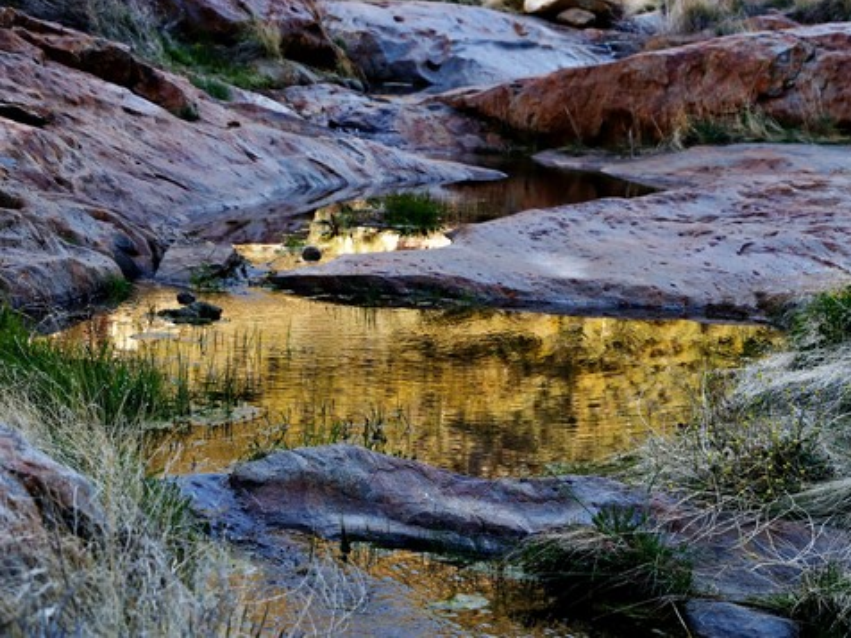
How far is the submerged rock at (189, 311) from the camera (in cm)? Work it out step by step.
Edges: (157, 311), (222, 313)
Real size ≈ 37.8 cm
Size in pixels = √((222 − 157)² + (313 − 311)²) = 65 px
Focal length ≈ 1440 px
Distance from the camera = focal length × real size ÷ size in pixels = 1440 × 37.8 ÷ 65 = 837.4 cm
